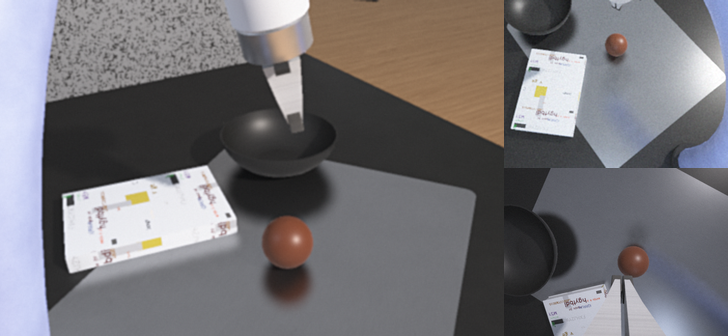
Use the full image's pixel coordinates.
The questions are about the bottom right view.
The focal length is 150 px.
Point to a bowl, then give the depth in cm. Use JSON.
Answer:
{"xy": [527, 251], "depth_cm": 34.7}

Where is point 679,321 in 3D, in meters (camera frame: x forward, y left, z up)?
(0.320, -0.139, -0.152)

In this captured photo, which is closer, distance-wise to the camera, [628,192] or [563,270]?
[628,192]

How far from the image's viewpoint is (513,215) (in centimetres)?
31.5

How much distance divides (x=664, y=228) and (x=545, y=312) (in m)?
0.349

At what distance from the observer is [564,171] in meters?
0.315

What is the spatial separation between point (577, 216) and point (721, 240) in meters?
0.303

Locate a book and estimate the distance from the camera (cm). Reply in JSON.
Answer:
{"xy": [574, 310], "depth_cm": 32.6}

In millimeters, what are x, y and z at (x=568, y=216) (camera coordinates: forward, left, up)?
(326, 108, 79)

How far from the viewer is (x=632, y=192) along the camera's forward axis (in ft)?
0.985

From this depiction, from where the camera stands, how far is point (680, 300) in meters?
0.314

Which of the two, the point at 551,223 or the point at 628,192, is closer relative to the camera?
the point at 628,192

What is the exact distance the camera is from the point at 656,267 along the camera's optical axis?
312 millimetres

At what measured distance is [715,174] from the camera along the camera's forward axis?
275mm

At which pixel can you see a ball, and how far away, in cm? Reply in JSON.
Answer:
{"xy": [633, 261], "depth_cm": 25.6}

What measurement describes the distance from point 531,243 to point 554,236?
0.060 meters

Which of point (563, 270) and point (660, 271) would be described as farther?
point (563, 270)

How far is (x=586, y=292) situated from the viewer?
0.317 m

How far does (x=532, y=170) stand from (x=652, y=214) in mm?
285

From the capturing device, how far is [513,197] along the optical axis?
340 millimetres
